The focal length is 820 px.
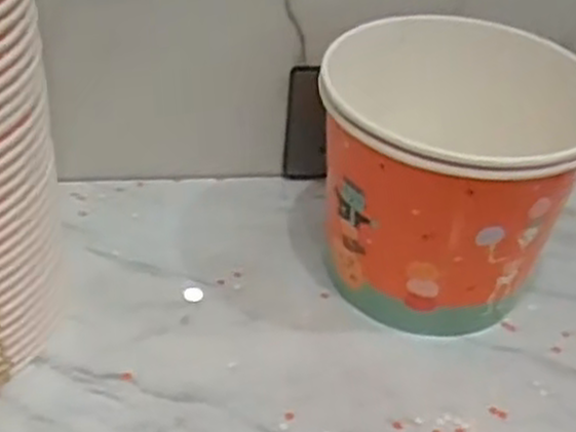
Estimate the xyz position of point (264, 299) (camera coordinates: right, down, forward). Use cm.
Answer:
(-1.5, 5.2, 51.7)

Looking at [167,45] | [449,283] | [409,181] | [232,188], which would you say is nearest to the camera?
[409,181]

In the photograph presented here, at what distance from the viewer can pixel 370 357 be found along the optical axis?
494mm

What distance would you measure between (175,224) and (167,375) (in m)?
0.136

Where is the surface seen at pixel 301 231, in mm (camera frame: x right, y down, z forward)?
(9, 11, 579)

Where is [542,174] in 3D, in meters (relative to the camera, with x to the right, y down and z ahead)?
(0.131, -0.021, 0.428)

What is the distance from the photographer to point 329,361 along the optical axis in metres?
0.488

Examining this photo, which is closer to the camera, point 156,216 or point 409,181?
point 409,181

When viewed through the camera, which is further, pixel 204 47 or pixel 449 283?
pixel 204 47

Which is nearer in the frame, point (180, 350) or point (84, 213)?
point (180, 350)

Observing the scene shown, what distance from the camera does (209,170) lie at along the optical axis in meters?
0.613

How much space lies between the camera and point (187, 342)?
0.486 meters

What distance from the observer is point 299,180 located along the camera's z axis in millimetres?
629

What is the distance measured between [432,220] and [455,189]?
25 mm

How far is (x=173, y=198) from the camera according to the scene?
1.957 ft

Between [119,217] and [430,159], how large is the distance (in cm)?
24.4

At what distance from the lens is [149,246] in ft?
1.804

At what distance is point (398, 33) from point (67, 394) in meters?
0.301

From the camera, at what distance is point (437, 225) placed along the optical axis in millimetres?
448

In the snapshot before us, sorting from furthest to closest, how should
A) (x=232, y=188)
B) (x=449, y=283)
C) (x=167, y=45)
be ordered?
(x=232, y=188), (x=167, y=45), (x=449, y=283)

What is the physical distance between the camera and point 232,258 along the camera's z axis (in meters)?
0.548

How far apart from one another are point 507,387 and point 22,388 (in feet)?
0.911

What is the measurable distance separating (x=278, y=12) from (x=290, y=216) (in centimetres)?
14.4
